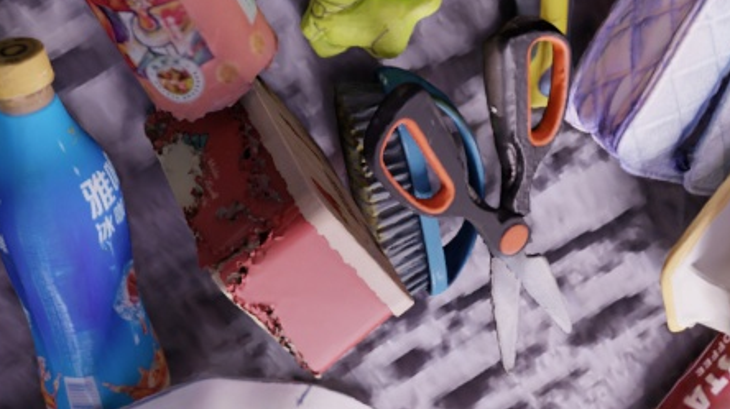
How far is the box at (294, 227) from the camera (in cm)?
72.0
